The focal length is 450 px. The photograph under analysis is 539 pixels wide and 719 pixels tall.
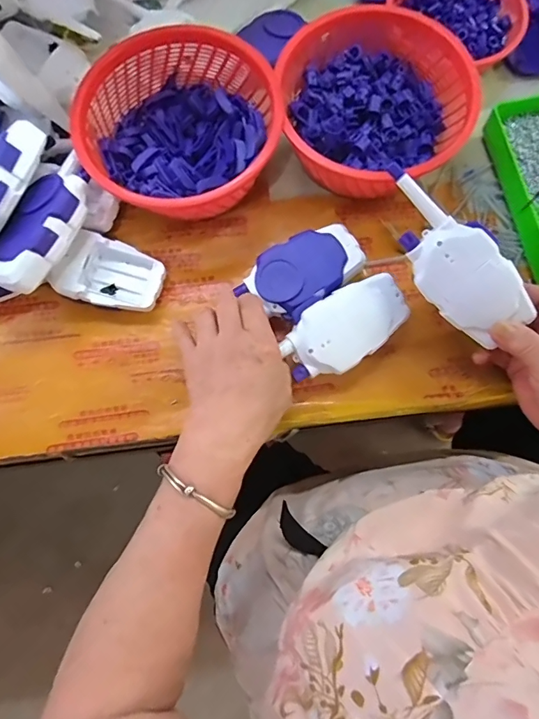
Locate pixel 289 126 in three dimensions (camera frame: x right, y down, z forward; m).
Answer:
(0.018, -0.204, 0.391)

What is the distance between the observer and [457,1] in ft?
1.59

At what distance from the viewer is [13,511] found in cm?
104.0

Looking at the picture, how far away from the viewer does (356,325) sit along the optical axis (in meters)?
0.39

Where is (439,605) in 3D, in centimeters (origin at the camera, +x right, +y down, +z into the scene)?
(9.1, 13.1, 23.7)

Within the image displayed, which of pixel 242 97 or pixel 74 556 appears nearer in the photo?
pixel 242 97

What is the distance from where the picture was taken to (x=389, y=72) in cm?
44.1

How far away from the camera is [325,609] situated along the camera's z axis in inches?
10.64

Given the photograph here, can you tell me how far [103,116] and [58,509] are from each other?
91.2 centimetres

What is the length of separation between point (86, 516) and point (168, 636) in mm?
852

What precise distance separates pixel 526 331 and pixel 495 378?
2.93 inches

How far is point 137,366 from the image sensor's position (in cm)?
42.1

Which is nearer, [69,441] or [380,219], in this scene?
[69,441]

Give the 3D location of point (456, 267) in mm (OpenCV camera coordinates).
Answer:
(149, -73, 354)

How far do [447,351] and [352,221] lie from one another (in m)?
0.16

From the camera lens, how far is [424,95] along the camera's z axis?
44.6 centimetres

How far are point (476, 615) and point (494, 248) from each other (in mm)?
258

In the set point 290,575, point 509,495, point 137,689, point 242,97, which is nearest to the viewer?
point 137,689

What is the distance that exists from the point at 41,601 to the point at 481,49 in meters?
1.27

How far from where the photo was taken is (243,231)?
0.45 meters

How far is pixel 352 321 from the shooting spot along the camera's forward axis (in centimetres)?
38.9

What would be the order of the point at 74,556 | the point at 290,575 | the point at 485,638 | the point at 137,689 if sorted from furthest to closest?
1. the point at 74,556
2. the point at 290,575
3. the point at 137,689
4. the point at 485,638

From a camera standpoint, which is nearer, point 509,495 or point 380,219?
point 509,495
